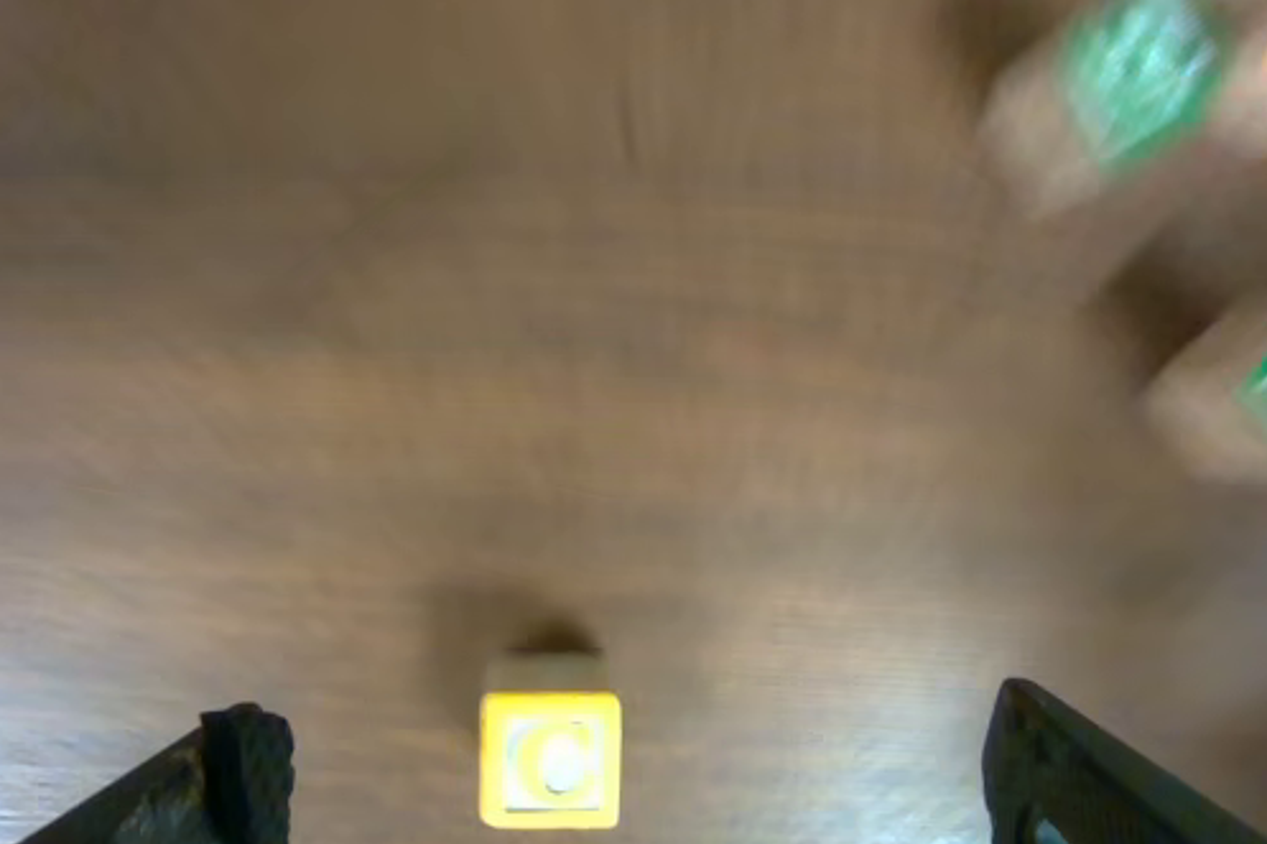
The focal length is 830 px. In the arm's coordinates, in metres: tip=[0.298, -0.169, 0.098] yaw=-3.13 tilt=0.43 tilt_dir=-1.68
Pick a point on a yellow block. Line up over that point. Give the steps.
Yellow block: pixel (549, 733)
Spot straight below the gripper: (581, 579)
Error right in the image ≈ -0.007 m
Error up in the image ≈ -0.028 m
Image right, in the arm's axes = (cos(yaw), sin(yaw)) = (cos(-3.13), sin(-3.13)) = (-1.000, -0.012)
Image up, in the arm's axes = (-sin(yaw), cos(yaw)) = (0.012, -1.000)
Move = error right × image right + error up × image up = -0.007 × (-1.000, -0.012) + (-0.028) × (0.012, -1.000) = (0.007, 0.028) m
New position = tip + move = (0.298, -0.169) + (0.007, 0.028) = (0.305, -0.141) m
Distance to move = √(0.007² + 0.028²) = 0.029 m
Lined up already (within 0.02 m)? 0.029 ≥ 0.02, so no
